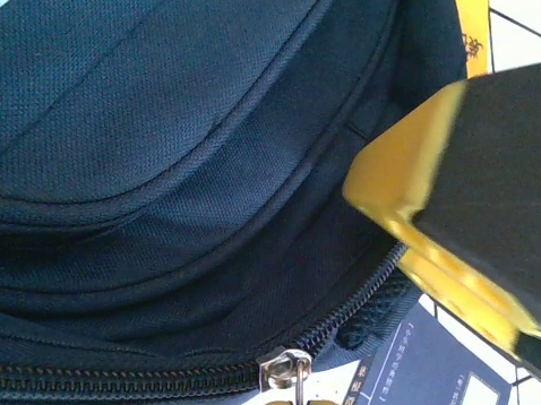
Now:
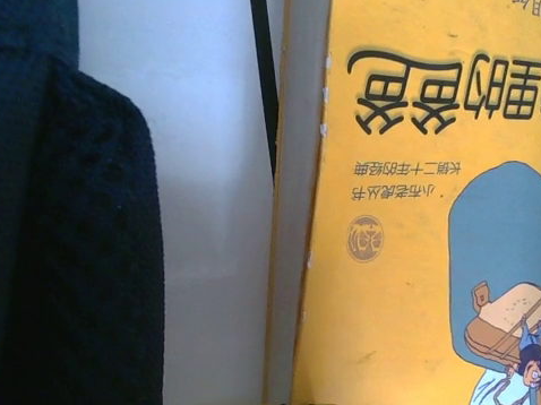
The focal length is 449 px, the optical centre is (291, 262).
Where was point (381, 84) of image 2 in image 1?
out of view
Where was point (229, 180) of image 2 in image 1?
out of view
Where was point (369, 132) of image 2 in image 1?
out of view
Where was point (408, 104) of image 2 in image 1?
out of view
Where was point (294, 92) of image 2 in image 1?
out of view
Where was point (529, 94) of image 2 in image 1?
out of view
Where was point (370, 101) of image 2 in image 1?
out of view
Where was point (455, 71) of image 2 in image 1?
out of view
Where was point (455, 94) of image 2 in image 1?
out of view
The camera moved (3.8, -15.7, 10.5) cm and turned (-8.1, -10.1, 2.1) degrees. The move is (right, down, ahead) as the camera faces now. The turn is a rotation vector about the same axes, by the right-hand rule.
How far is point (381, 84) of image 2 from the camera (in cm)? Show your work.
Match in image 1: out of view, so can't triangulate
Depth ≈ 8.5 cm
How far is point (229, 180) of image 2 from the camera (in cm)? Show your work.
Match in image 1: out of view, so can't triangulate
Depth ≈ 9.7 cm
